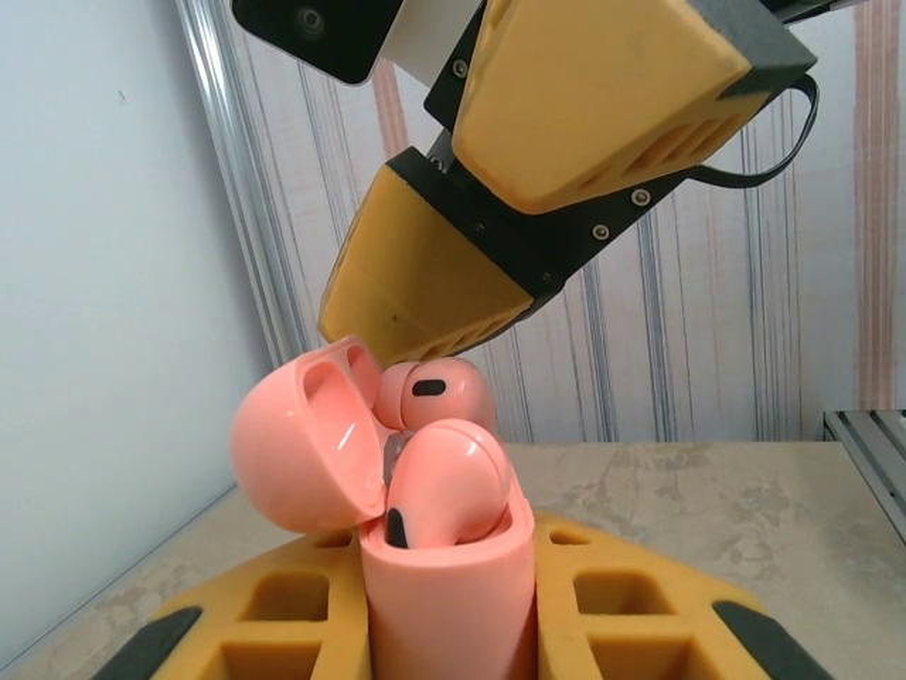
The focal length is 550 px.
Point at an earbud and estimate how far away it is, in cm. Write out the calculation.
Position in the image: (448, 495)
Edges: (391, 483), (510, 483)
Apparent size = 510 - 391 = 119 px
True size: about 1.4 cm
Distance from the camera = focal length * true size / apparent size = 550 * 1.4 / 119 = 6.5 cm
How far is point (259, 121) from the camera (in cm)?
78.9
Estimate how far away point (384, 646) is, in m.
0.061
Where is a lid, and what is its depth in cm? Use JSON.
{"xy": [309, 439], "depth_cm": 5.9}
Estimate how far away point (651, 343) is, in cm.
68.8
